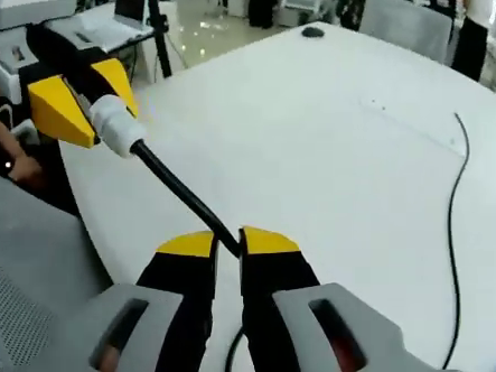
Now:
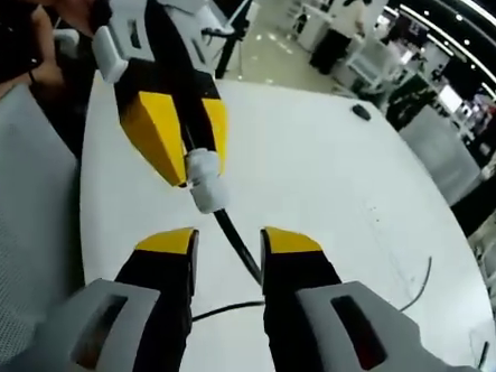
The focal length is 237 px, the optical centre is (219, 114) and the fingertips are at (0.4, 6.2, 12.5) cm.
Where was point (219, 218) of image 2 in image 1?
[141, 155]
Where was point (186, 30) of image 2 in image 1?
[66, 29]
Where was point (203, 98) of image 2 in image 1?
[92, 64]
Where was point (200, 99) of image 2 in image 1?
[90, 65]
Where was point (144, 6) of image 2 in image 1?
[25, 33]
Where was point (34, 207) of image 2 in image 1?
[58, 277]
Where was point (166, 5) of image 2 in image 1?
[42, 22]
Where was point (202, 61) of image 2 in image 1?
[87, 42]
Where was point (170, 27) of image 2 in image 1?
[50, 34]
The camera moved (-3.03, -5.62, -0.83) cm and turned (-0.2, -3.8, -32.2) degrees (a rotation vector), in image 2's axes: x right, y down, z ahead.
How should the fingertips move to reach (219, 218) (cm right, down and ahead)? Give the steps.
Same point in image 1: (141, 155)
Lens distortion: small
With the camera's turn undone = (141, 155) rotated by (0.2, 3.8, 32.2) degrees = (148, 111)
Shift in y = 111 - 218 = -107 px
Pixels from centre = 111 - 114 = -3 px
Depth = (focal length * move down - pixels from centre * move ahead) / shift = (237 * (-5.62) - (-3) * (-0.83)) / (-107) = (-1331.94 - 2.49) / (-107) = -1334.43 / (-107) = 12.5 cm
Right of the camera ≈ 0.0 cm
Down from the camera ≈ 5.8 cm
From the fingertips = (right, down, depth) - fingertips = (0.0, 5.8, 12.5) - (0.4, 6.2, 12.5) = (-0.4, -0.4, 0.0) cm
Is that point where the fingertips would close? yes
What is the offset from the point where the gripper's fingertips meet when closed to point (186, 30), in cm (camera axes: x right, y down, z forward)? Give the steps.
Same point in image 1: (66, 29)
Lens distortion: too large to triangulate
Depth ≈ 17.1 cm
Right of the camera ≈ -2.5 cm
Down from the camera ≈ -6.4 cm
From the fingertips = (right, down, depth) - fingertips = (-2.5, -6.4, 17.1) - (0.4, 6.2, 12.5) = (-2.9, -12.6, 4.6) cm
Is that point where the fingertips would close? no
